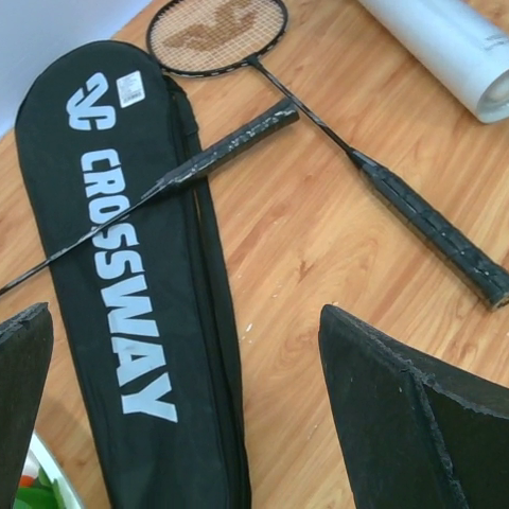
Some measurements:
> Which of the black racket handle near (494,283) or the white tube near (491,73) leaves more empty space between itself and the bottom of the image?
the white tube
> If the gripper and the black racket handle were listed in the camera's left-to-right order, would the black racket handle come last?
yes
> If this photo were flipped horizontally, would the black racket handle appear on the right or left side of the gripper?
left
